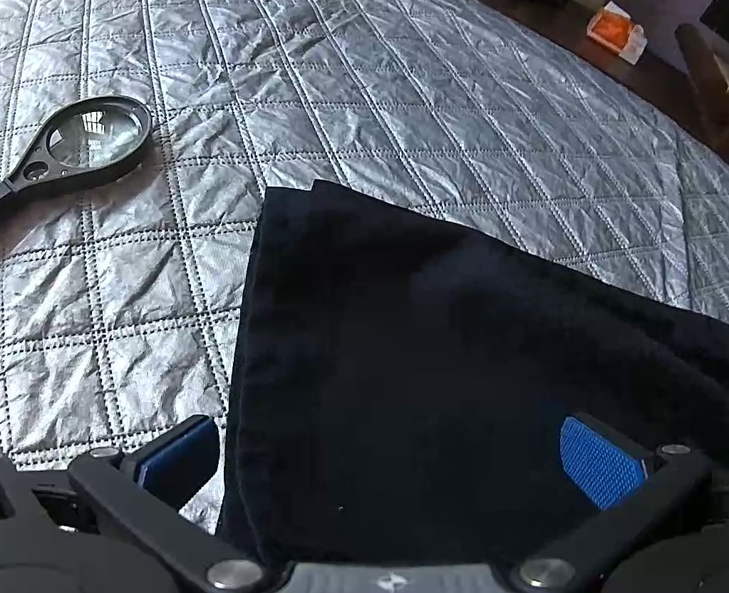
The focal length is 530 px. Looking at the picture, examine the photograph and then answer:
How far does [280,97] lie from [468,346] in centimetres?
21.2

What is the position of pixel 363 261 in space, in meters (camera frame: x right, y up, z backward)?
(-0.001, 0.018, -0.274)

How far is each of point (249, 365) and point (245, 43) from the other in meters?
0.27

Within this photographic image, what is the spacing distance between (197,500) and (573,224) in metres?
0.31

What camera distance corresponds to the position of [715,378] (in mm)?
318

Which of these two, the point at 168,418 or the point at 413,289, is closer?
the point at 168,418

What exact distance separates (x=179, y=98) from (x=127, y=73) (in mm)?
50

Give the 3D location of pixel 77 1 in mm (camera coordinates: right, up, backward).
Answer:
(-250, 250, -356)

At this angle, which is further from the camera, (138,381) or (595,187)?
(595,187)

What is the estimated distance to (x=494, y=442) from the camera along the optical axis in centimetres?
24.5

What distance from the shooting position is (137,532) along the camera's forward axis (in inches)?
2.69

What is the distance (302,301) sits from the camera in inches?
10.04

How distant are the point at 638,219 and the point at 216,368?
0.35 m

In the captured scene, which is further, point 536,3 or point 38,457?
point 536,3

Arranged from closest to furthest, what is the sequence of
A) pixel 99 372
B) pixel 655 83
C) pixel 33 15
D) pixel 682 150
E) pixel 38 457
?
pixel 38 457, pixel 99 372, pixel 33 15, pixel 682 150, pixel 655 83

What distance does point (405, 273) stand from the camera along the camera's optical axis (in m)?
0.28

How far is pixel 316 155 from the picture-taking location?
324 mm

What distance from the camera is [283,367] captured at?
9.28 inches

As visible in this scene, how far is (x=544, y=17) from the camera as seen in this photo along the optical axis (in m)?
1.00

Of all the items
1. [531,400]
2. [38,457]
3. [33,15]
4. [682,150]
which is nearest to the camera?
[38,457]

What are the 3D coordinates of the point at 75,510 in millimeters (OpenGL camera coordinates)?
(-54, -40, -83)

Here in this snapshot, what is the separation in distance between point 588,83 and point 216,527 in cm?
54.1

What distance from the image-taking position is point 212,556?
0.07m
